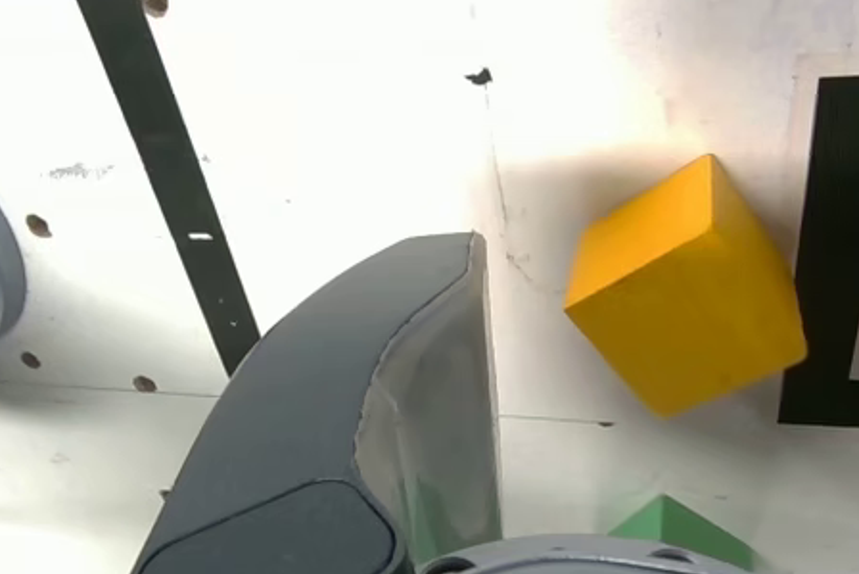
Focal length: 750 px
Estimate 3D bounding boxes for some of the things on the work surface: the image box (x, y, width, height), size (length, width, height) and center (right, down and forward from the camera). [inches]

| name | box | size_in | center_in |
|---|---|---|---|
| yellow cube | [566, 155, 241, 260] | [1.7, 1.6, 1.6] | [2.5, -0.1, 7.2] |

